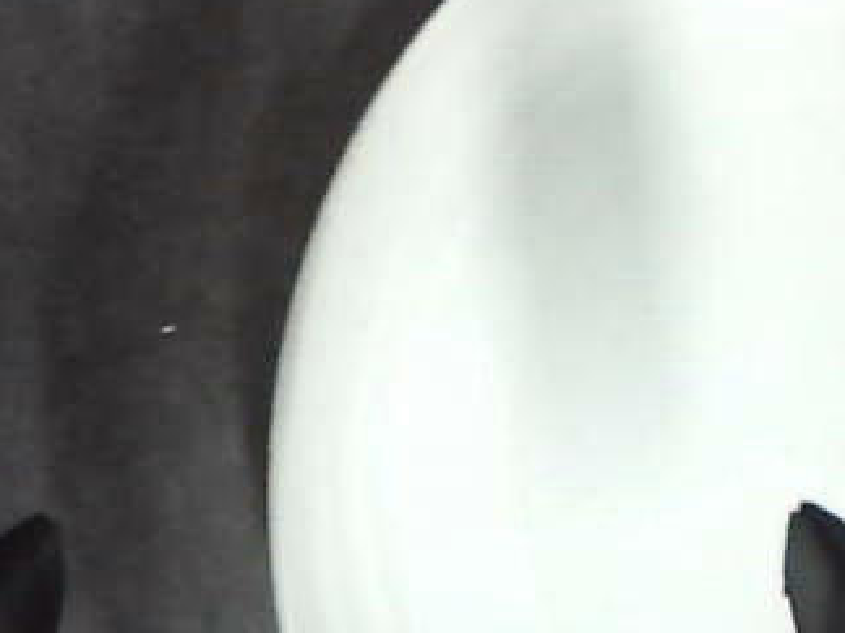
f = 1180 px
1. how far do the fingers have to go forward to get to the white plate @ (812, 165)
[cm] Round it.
~10cm.
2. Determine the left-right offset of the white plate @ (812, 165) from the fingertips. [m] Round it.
Right by 0.07m.
